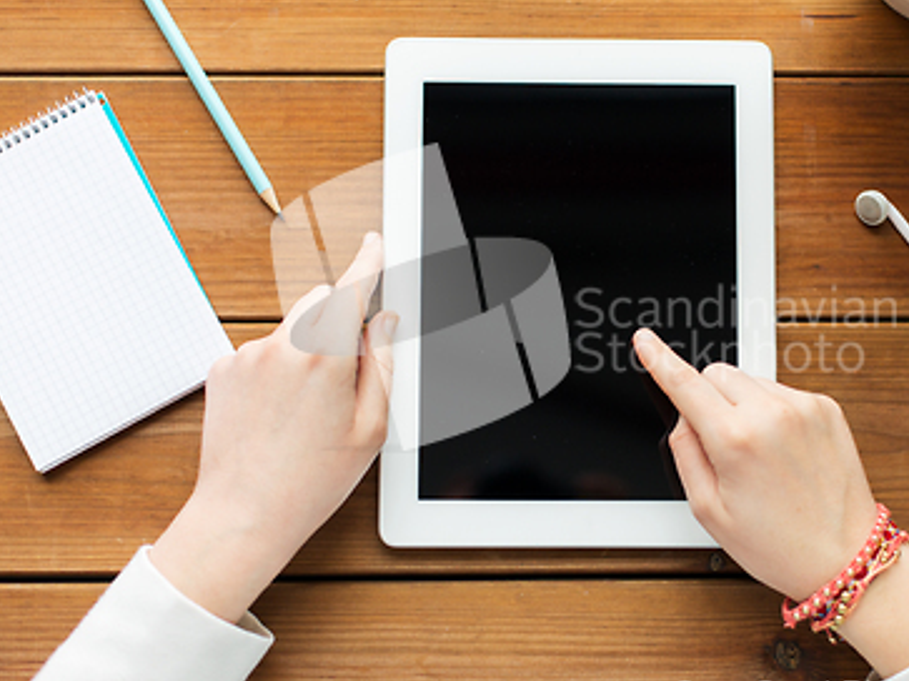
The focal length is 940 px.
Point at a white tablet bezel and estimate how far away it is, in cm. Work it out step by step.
Location: (406, 249)
Edge pixels: (487, 544), (627, 43)
Size in the image = sqrt((627 - 487)^2 + (544 - 43)^2) = 520 px
True size ≈ 24.7 cm
Distance from the camera = focal length * true size / size in the image = 940 * 24.7 / 520 = 44.6 cm
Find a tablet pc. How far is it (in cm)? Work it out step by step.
Location: (562, 276)
Edge pixels: (502, 542), (622, 41)
Size in the image = sqrt((622 - 502)^2 + (542 - 41)^2) = 515 px
True size ≈ 24.3 cm
Distance from the camera = focal length * true size / size in the image = 940 * 24.3 / 515 = 44.4 cm
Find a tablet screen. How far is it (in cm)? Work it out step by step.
Location: (609, 269)
Edge pixels: (569, 499), (609, 88)
Size in the image = sqrt((609 - 569)^2 + (499 - 88)^2) = 413 px
True size ≈ 19.5 cm
Distance from the camera = focal length * true size / size in the image = 940 * 19.5 / 413 = 44.4 cm
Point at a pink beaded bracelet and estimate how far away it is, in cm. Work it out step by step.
Location: (850, 579)
Edge pixels: (792, 627), (900, 529)
Size in the image = sqrt((900 - 792)^2 + (627 - 529)^2) = 146 px
True size ≈ 6.2 cm
Distance from the camera = focal length * true size / size in the image = 940 * 6.2 / 146 = 39.9 cm
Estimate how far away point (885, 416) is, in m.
0.450
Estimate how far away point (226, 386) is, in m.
0.424
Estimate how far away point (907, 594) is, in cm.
40.4
